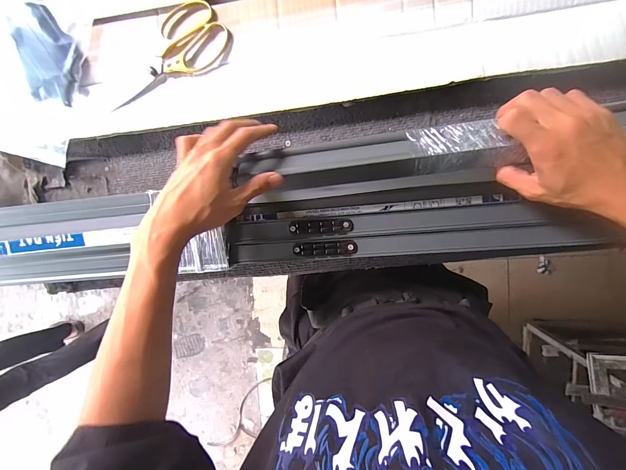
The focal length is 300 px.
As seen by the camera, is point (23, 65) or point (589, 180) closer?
point (589, 180)

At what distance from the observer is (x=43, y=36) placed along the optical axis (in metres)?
0.414

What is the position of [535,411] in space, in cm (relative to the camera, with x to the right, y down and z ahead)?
(17.2, 13.6, 23.5)

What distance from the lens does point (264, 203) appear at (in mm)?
411

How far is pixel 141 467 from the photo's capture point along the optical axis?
0.268 metres

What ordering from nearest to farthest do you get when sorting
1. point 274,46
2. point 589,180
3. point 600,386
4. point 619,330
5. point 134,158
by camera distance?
point 589,180 < point 274,46 < point 134,158 < point 600,386 < point 619,330

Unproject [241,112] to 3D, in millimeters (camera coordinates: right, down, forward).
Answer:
(-96, -165, 406)

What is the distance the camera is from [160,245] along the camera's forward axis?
0.292 meters

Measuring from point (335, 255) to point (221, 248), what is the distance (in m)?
0.150

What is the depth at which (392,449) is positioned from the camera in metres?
0.219

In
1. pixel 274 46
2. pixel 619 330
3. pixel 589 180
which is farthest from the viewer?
pixel 619 330

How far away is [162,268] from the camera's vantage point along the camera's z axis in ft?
0.974

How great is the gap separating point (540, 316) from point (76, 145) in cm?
172.5

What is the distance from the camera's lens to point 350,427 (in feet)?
0.828

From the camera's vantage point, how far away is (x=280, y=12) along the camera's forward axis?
0.397 meters

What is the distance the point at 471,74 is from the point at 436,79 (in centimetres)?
4.1

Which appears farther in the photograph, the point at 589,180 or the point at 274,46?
the point at 274,46

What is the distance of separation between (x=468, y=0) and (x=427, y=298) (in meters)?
0.382

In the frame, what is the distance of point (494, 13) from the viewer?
0.365 metres

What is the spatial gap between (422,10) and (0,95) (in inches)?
23.82

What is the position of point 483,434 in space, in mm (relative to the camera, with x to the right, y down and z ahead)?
(126, 147, 225)

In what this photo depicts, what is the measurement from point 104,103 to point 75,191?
14.4 cm

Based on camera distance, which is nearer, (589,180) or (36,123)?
(589,180)
